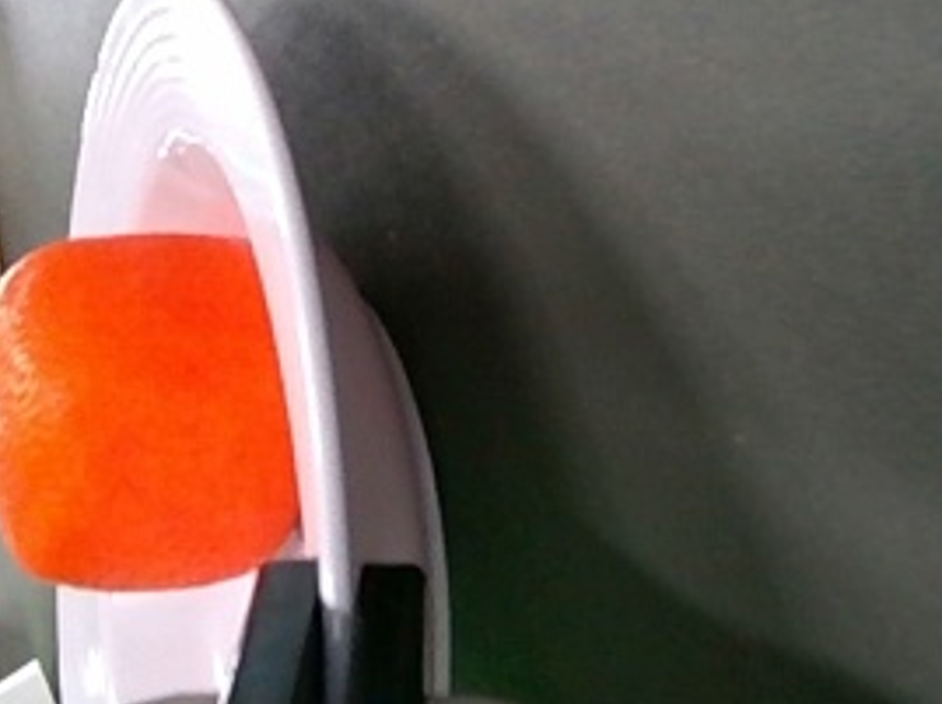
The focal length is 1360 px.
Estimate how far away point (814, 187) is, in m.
0.132
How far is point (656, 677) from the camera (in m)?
0.176
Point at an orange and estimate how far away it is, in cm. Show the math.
Location: (131, 387)
Edge pixels: (130, 236), (144, 586)
Span in the image = √((144 − 130)² + (586 − 236)²) = 350 px
Physical span ≈ 5.7 cm
Distance = focal length × physical span ÷ span in the image = 1360 × 5.7 ÷ 350 = 22.1 cm
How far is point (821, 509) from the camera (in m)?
0.141
